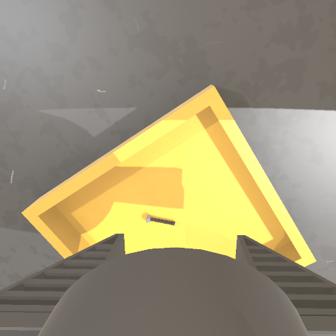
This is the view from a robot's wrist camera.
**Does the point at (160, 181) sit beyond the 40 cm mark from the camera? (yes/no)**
no

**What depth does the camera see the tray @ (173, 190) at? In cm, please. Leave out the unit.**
16.4

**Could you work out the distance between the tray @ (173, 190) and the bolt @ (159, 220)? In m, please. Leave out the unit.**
0.021

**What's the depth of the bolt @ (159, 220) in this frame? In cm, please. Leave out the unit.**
16.8

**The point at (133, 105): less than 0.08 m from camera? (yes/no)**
no

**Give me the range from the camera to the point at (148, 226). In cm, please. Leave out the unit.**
17.3

